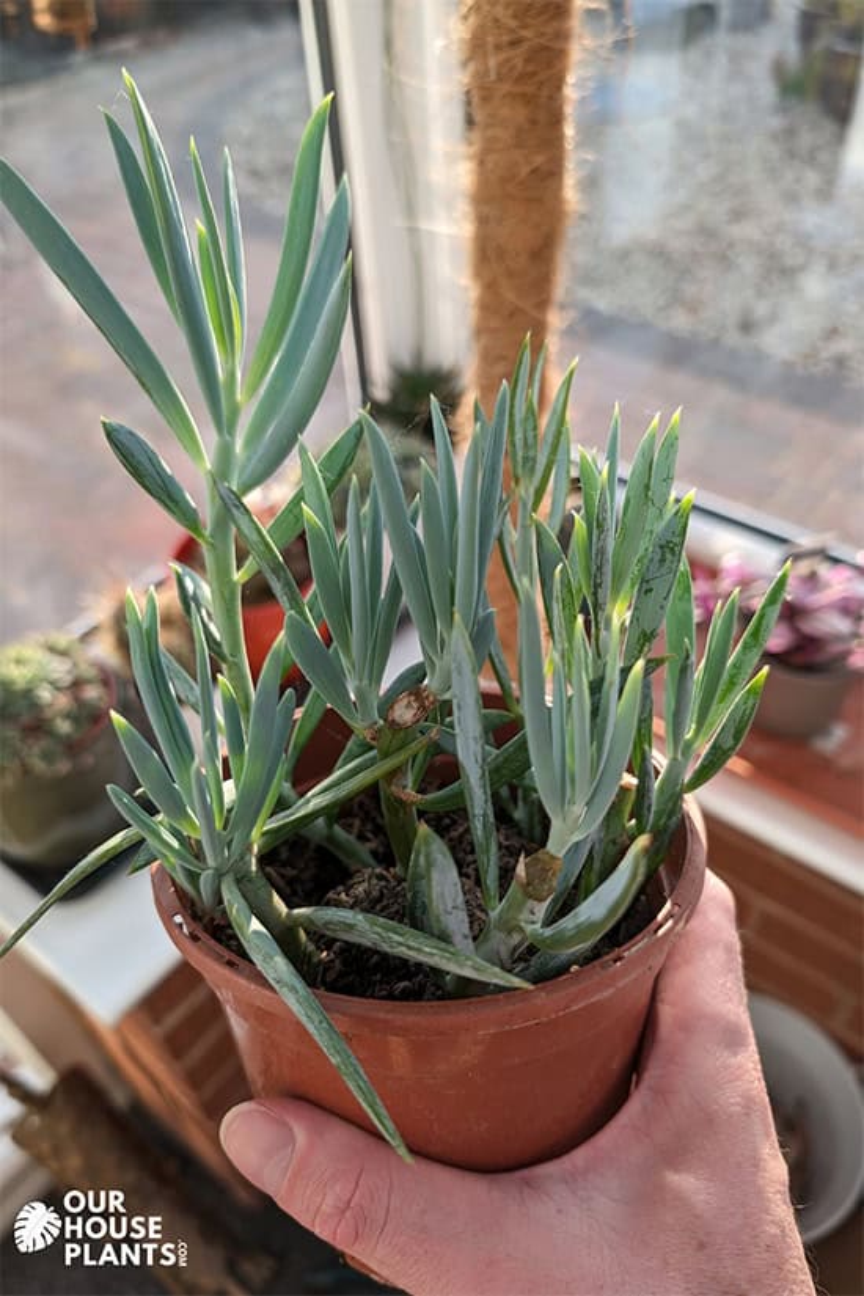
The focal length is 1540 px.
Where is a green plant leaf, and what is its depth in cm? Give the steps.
Position in the image: (179, 256)
Edge pixels: (126, 74), (220, 429)
Apparent span = sqrt((220 - 126)^2 + (429 - 74)^2) = 367 px
Actual span: about 7.8 cm
Distance from the camera = focal length * actual span / apparent span = 1540 * 7.8 / 367 = 32.7 cm
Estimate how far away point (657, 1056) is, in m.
0.452
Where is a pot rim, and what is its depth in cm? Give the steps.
Position in the image: (476, 1004)
Edge pixels: (184, 957), (679, 933)
Apparent span = sqrt((679 - 184)^2 + (957 - 933)^2) = 496 px
Actual span: about 11.9 cm
Distance from the camera = focal length * actual span / apparent span = 1540 * 11.9 / 496 = 36.9 cm
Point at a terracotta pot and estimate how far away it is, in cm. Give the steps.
Position in the image: (464, 1047)
Edge pixels: (233, 1032), (643, 1028)
Apparent span = sqrt((643 - 233)^2 + (1032 - 1028)^2) = 410 px
Actual span: about 10.4 cm
Distance from the camera = focal length * actual span / apparent span = 1540 * 10.4 / 410 = 39.1 cm
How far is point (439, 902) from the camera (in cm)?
35.4
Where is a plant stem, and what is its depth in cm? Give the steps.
Position in the image: (226, 578)
Edge pixels: (217, 440), (245, 720)
Apparent span = sqrt((245 - 217)^2 + (720 - 440)^2) = 281 px
Actual span: about 6.8 cm
Distance from the camera = focal length * actual span / apparent span = 1540 * 6.8 / 281 = 37.3 cm
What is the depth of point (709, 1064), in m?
0.449
